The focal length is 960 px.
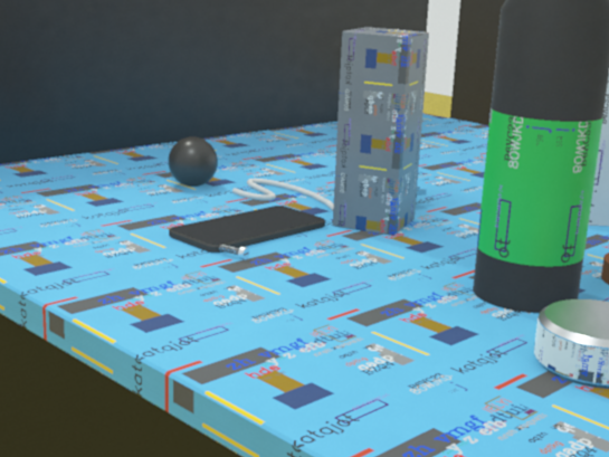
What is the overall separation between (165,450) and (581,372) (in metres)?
0.966

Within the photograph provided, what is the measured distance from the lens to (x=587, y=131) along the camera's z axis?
72.4 centimetres

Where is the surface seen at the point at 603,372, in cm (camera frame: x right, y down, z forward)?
(19.8, 9.5, 62.1)

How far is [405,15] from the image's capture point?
162.4 cm

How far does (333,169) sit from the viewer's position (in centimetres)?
122.8

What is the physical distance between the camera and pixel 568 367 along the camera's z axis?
631mm

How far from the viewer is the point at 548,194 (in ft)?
2.399

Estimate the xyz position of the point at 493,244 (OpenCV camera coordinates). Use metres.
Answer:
(0.152, 0.013, 0.763)

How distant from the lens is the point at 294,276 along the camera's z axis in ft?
2.695

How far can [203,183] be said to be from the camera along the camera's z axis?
3.610ft

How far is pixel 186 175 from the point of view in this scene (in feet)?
3.548

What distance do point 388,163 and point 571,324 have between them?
13.16 inches

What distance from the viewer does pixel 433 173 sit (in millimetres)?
1229

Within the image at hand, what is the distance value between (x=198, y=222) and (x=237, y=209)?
0.092 metres

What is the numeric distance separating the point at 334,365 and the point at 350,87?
0.366 meters

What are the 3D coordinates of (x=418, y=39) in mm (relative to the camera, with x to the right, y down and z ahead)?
(110, -183, 926)
